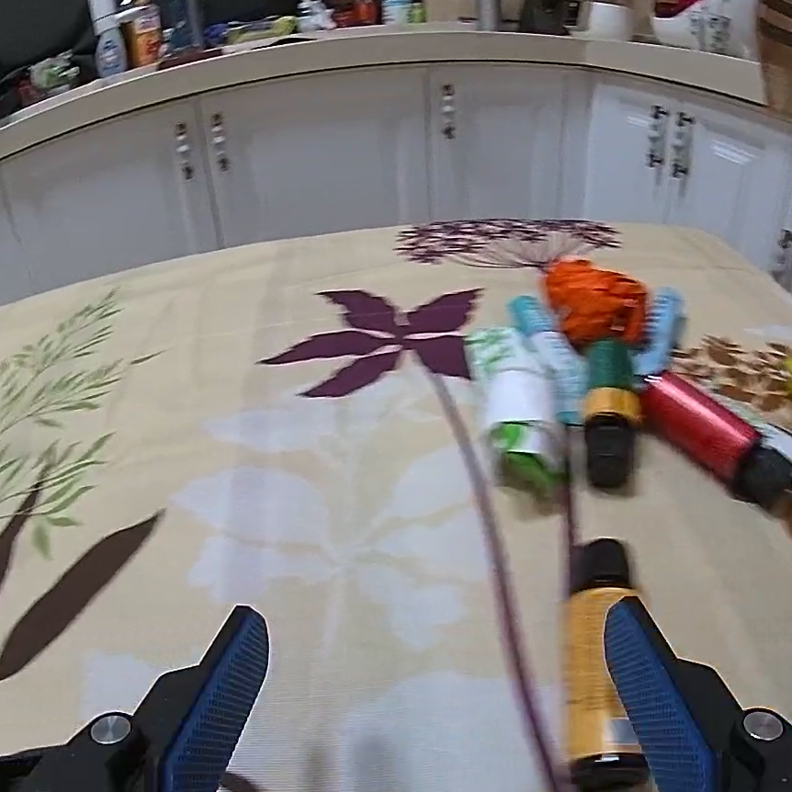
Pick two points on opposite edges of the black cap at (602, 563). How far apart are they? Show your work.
Real span ≈ 1.7 cm
Opposite edges: (571, 566), (628, 561)
Span in the image = sqrt((628 - 571)^2 + (566 - 561)^2) = 57 px
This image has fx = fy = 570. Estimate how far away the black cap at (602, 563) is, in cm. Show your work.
Distance from the camera = focal length * real span / span in the image = 570 * 1.7 / 57 = 17.0 cm
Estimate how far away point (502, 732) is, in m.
0.139
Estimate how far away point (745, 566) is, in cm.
17.2
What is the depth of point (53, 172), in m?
0.791
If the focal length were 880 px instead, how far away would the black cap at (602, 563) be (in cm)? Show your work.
Distance from the camera = focal length * real span / span in the image = 880 * 1.7 / 57 = 26.2 cm
